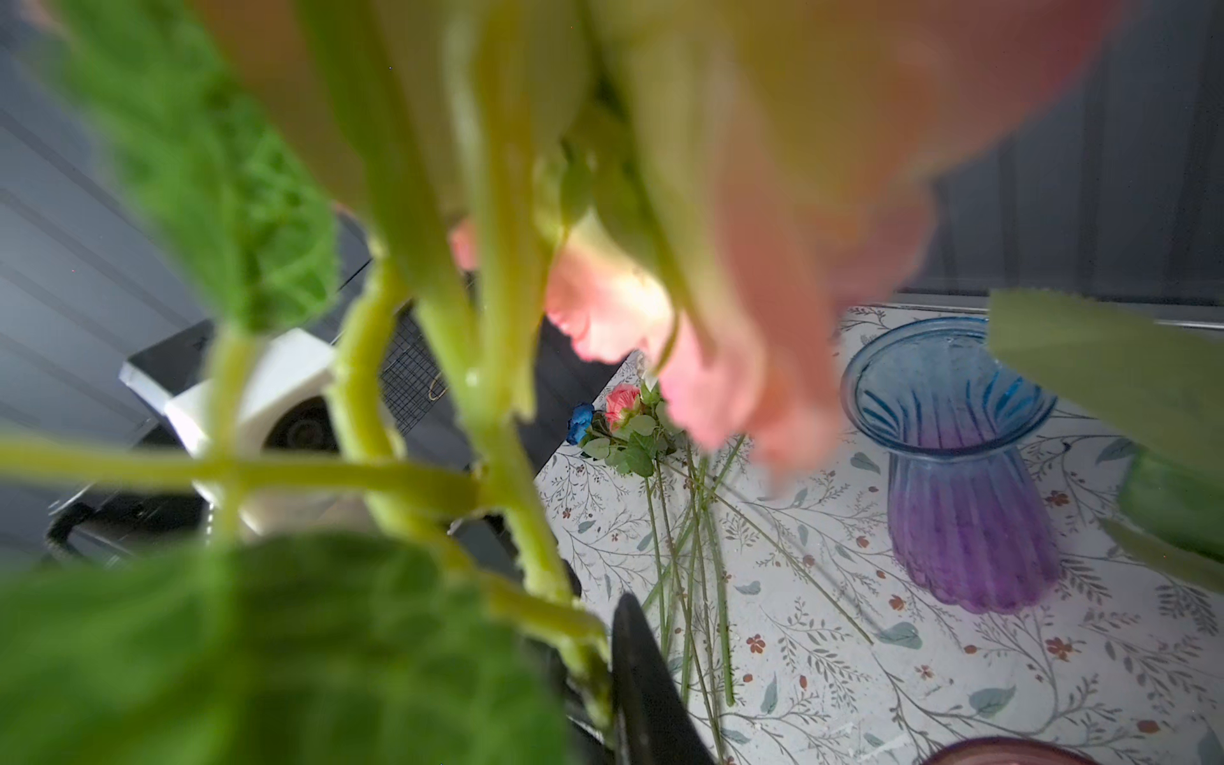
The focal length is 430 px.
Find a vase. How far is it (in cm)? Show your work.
Position in the image: (932, 400)
Opposite edges: (921, 320), (1020, 608)
Span in pixels = √((1020 − 921)² + (608 − 320)²) = 305 px
Actual span ≈ 22.5 cm
Distance from the camera = focal length × actual span / span in pixels = 430 × 22.5 / 305 = 31.7 cm
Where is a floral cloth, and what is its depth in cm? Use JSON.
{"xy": [1094, 673], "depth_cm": 29.5}
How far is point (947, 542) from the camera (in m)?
0.294
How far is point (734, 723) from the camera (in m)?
0.390
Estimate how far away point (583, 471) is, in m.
0.723
